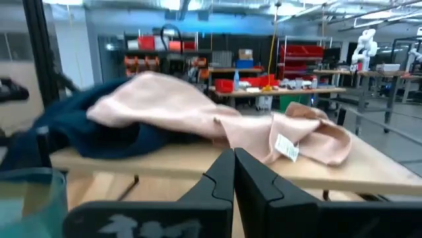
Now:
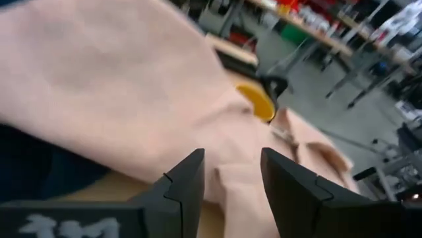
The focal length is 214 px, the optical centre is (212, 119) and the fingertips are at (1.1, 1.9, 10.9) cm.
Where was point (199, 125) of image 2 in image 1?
[202, 113]
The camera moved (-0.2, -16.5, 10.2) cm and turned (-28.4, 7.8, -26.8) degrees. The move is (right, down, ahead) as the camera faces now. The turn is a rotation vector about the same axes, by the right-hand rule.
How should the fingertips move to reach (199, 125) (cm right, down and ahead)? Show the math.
Match in image 1: (202, 113)
Lens distortion: small
Corrected for the turn = (202, 113) rotated by (28.4, -7.8, 26.8) degrees = (201, -14)
Parallax in y = -14 - 125 = -139 px
Pixels from centre = -14 - 119 = -133 px
Depth = (focal length * move down - pixels from centre * move ahead) / parallax = (214 * (-16.5) - (-133) * 10.2) / (-139) = (-3531 - (-1356.6)) / (-139) = -2174.4 / (-139) = 15.6 cm
Right of the camera = (x - centre x) * depth / focal length = (199 - 212) * 15.6 / 214 = -0.9 cm
Down from the camera = (y - centre y) * depth / focal length = (125 - 119) * 15.6 / 214 = 0.4 cm
From the fingertips = (right, down, depth) - fingertips = (-0.9, 0.4, 15.6) - (1.1, 1.9, 10.9) = (-2.0, -1.5, 4.7) cm
Would the fingertips close on that exact spot? no
